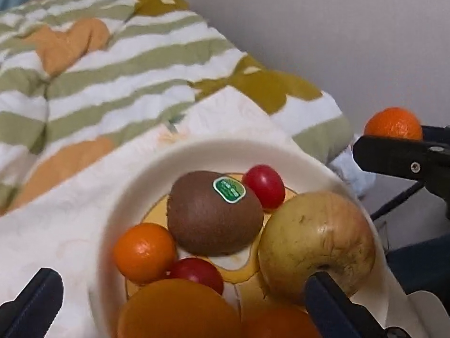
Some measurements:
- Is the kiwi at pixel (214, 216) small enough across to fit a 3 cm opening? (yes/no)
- no
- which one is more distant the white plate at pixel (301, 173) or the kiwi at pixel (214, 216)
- The white plate, I'd say.
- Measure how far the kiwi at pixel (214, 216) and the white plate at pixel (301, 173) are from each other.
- Roughly 9.4 cm in a straight line.
